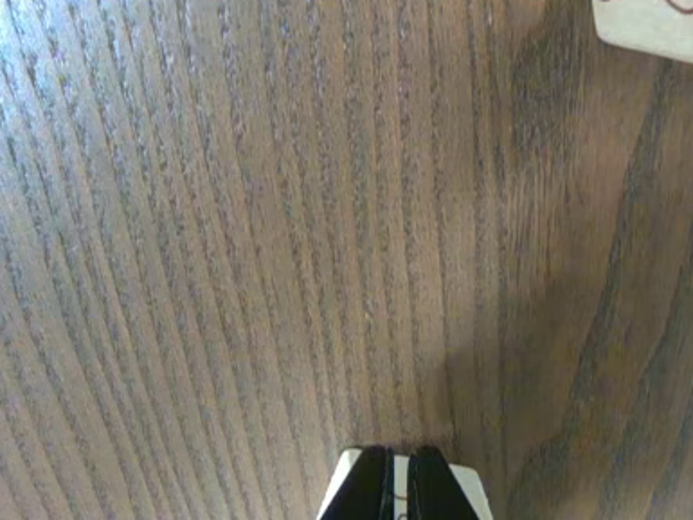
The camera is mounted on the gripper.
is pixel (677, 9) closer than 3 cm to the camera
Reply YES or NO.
NO
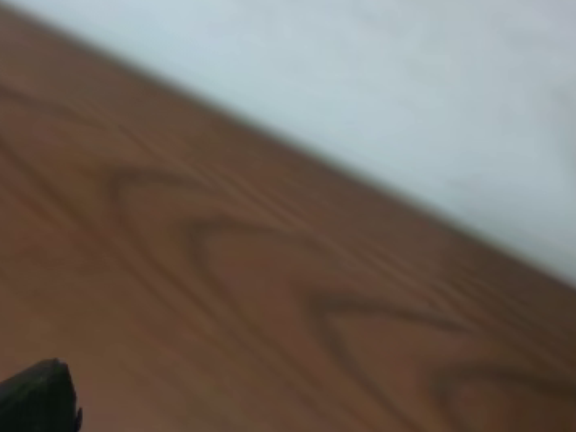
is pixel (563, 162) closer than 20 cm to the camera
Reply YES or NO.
NO
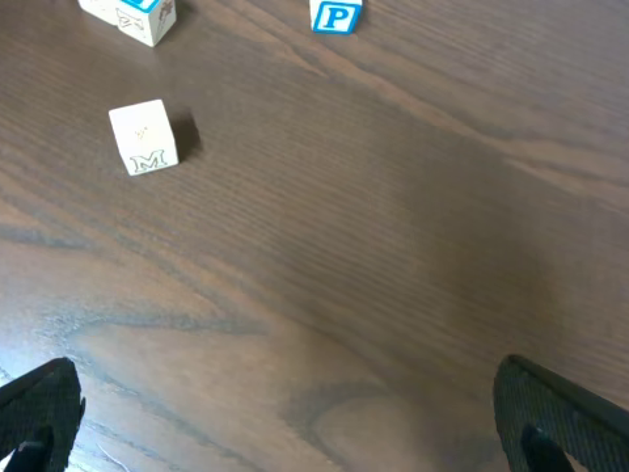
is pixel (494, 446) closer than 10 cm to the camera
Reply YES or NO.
NO
